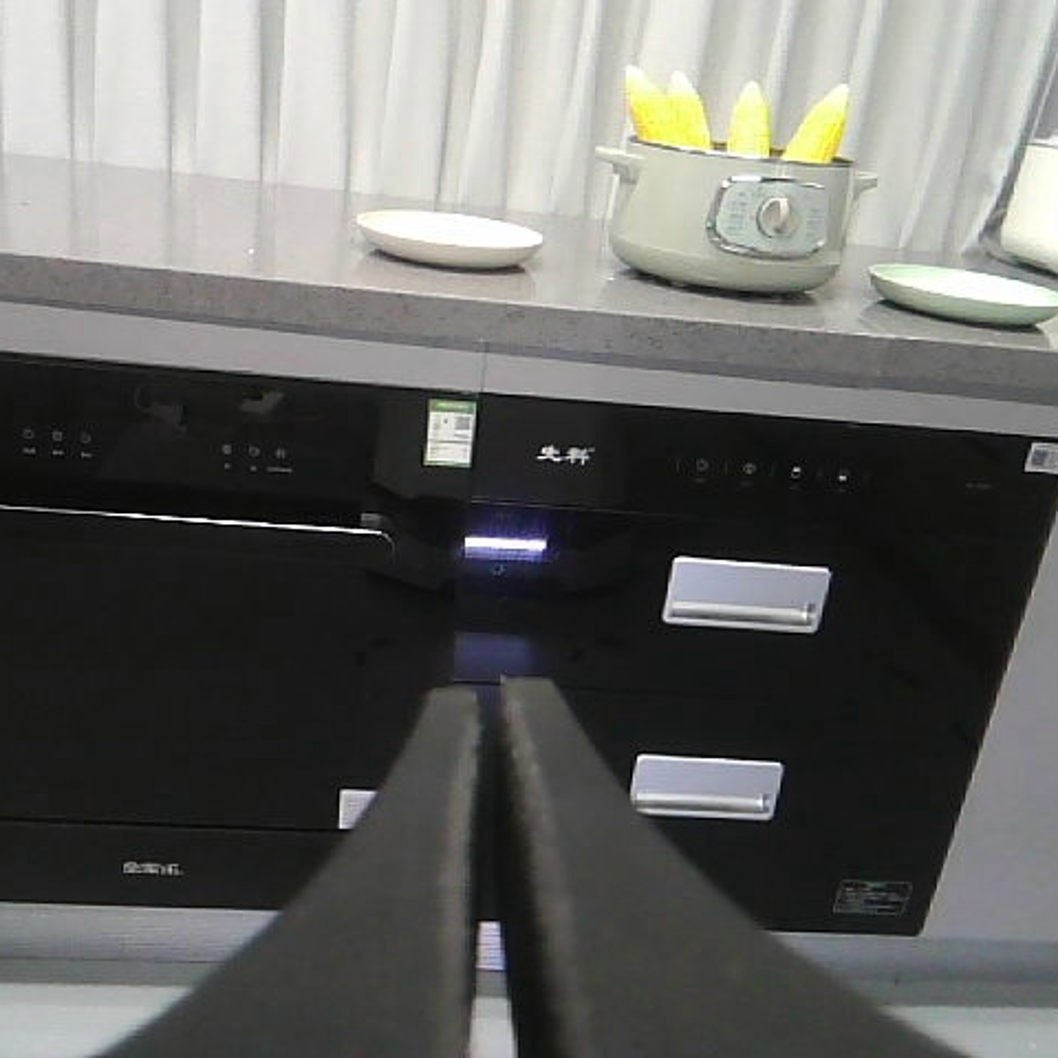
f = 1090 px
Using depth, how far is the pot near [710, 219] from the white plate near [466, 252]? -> around 25.0 cm
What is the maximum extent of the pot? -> around 24.2 cm
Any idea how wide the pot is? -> around 12.9 cm
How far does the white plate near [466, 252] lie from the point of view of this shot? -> around 111.9 cm
